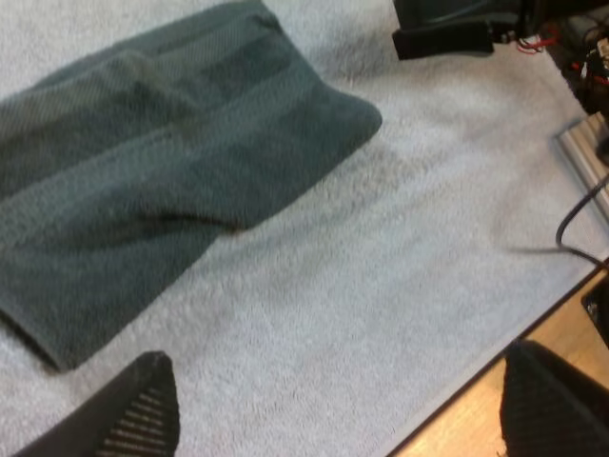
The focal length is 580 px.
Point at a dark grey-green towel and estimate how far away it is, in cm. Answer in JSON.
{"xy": [176, 137], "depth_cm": 35.5}
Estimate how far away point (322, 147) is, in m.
0.403
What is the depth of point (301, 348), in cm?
34.7
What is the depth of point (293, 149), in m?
0.391
